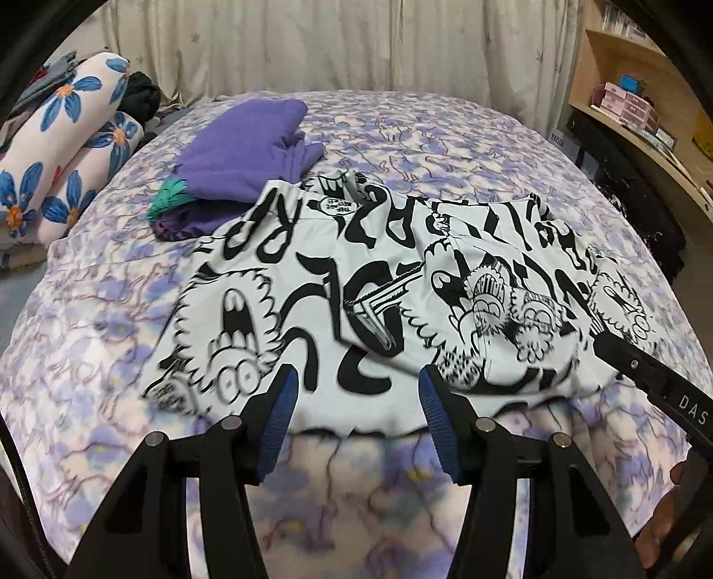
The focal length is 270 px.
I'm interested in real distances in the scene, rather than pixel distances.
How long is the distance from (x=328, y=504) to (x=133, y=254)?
41.8 centimetres

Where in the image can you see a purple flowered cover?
(89, 356)

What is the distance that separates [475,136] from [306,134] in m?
0.464

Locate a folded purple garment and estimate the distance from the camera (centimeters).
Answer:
(250, 152), 34.4 centimeters

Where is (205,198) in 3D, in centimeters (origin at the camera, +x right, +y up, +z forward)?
(-19.5, 13.5, 30.2)

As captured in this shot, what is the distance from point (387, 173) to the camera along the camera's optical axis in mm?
448

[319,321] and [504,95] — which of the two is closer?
[319,321]

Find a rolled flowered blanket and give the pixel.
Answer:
[67,169]

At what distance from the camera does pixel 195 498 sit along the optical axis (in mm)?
141

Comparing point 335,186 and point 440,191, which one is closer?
point 335,186

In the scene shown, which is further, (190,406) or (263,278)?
(263,278)

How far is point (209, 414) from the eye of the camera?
16.8cm

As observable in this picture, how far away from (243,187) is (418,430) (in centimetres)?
33.6

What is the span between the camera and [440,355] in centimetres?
20.3

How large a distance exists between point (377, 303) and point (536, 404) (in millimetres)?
184

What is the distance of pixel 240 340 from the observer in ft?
0.702

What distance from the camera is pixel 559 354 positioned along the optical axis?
17.1 cm

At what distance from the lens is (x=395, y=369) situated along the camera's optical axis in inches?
8.03

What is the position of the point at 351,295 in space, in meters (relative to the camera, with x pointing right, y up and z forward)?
(-0.003, 0.006, 0.252)

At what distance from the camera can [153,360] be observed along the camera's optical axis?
0.174 metres
